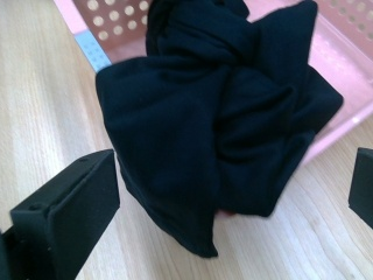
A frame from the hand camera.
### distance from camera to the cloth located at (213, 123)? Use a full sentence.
Relative to the camera, the cloth located at (213, 123) sits at a depth of 5.1 in.

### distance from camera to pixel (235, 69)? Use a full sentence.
Relative to the camera, pixel (235, 69) sits at a depth of 5.8 in.

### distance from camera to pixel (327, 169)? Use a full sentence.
Relative to the camera, pixel (327, 169) sits at a depth of 8.8 in.

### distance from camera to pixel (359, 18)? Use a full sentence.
Relative to the camera, pixel (359, 18) sits at a depth of 11.0 in.

